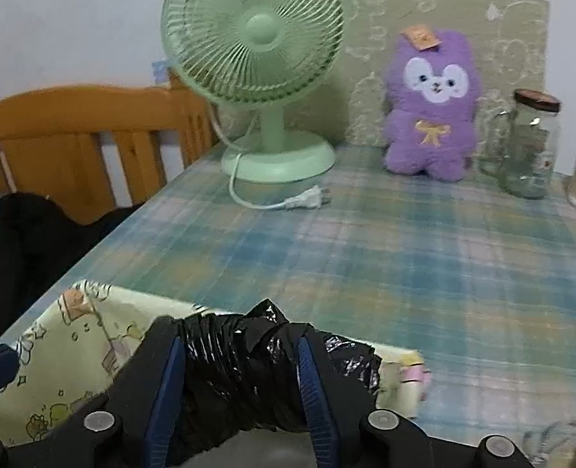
1. Would you say the green fan seen at column 255, row 61 sits under 30 in away from the camera? Return a boolean.
true
2. Ranking point column 575, row 298 and the crumpled black plastic bag seen at column 242, row 386 by distance from the camera, which comes out farther?
point column 575, row 298
3. closest to cam between point column 153, row 392 and the purple plush toy seen at column 432, row 106?
point column 153, row 392
4. Tell me which of the bench seen at column 467, row 267 and point column 15, row 314 sits nearer to the lens.
the bench seen at column 467, row 267
5. How far does point column 416, row 162 lie from the point of view of this shot?
20.8 in
6. Find the depth of point column 2, row 164.
36.7 in
